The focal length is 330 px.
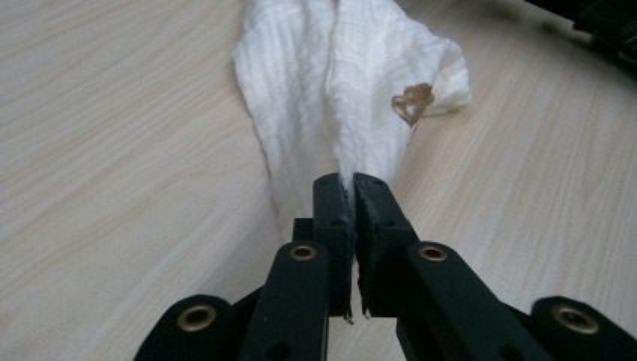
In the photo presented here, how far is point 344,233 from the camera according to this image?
77mm

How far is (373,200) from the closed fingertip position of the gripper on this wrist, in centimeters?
2.5

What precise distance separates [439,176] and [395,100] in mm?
53

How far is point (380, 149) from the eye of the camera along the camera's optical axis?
159 mm

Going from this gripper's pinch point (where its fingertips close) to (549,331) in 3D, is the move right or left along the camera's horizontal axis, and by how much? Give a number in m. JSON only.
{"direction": "right", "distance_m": 0.029}

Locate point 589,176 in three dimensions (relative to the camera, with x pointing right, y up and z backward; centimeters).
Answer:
(17.0, 0.3, -20.2)

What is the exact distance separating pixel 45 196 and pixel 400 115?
181 millimetres

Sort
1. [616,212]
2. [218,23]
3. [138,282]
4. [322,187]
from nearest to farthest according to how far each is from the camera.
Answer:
[322,187] < [138,282] < [616,212] < [218,23]

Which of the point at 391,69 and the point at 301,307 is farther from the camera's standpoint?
the point at 391,69

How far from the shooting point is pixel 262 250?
0.156 metres

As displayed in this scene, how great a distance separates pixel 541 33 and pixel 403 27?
164mm

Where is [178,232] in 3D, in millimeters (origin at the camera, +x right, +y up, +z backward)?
(-67, -25, -156)

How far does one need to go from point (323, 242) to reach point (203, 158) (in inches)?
4.86

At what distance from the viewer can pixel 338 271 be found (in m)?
0.076

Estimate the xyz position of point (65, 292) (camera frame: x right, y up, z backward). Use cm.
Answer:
(-10.7, -4.7, -13.7)

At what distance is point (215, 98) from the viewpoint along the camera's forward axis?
0.203 meters

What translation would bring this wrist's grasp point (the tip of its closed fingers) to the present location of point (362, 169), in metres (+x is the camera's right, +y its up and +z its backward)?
(0.010, 0.013, -0.033)

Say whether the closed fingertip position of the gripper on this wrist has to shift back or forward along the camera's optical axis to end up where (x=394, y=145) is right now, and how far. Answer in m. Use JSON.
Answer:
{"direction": "forward", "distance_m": 0.048}

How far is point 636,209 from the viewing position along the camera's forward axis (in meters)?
0.193

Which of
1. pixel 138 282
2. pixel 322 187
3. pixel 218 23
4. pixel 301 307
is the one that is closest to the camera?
pixel 301 307

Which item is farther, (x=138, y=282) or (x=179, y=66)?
(x=179, y=66)

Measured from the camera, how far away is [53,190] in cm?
16.0

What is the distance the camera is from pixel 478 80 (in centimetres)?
24.0

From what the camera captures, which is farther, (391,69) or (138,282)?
(391,69)

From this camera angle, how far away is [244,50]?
206 mm

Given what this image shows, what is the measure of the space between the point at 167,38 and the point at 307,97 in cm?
12.6

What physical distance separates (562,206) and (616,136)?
8.7cm
